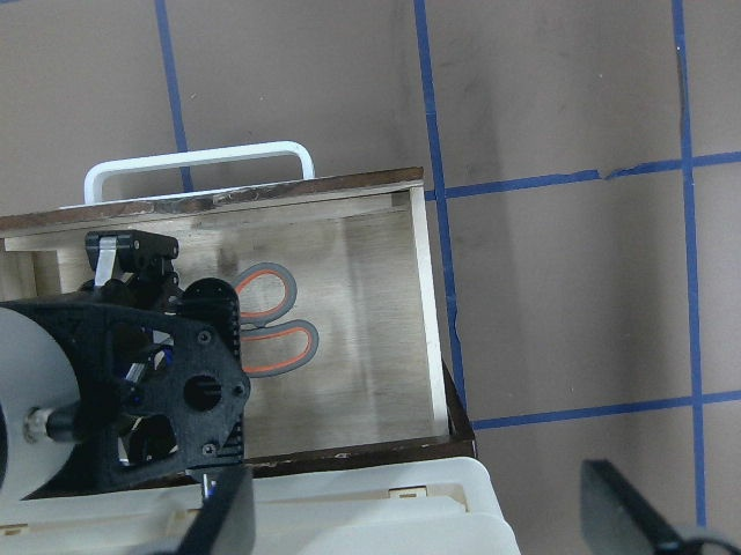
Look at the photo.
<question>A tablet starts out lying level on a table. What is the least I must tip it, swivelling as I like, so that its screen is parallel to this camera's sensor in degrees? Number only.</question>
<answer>8</answer>
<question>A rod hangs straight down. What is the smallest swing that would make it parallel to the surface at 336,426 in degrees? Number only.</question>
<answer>87</answer>
